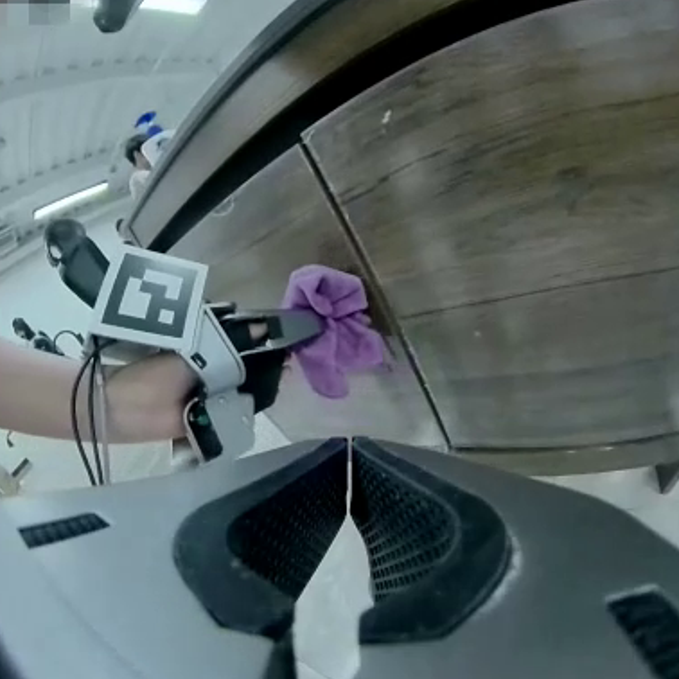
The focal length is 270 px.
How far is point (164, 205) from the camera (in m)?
0.325
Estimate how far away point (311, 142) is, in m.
0.212
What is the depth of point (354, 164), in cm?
21.0
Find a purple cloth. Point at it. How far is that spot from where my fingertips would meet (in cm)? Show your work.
Where the fingertips would meet: pixel (328, 433), depth ≈ 10.7 cm
Purple cloth: pixel (349, 347), depth ≈ 28.1 cm
Ahead = object depth - fingertip depth = 28.1 - 10.7 = 17.4 cm
Right of the fingertips ≈ 1.1 cm
Down from the fingertips ≈ -0.9 cm
Straight-line distance = sqrt(ahead^2 + right^2 + down^2) = sqrt(17.4^2 + 1.1^2 + (-0.9)^2) = 17.5 cm
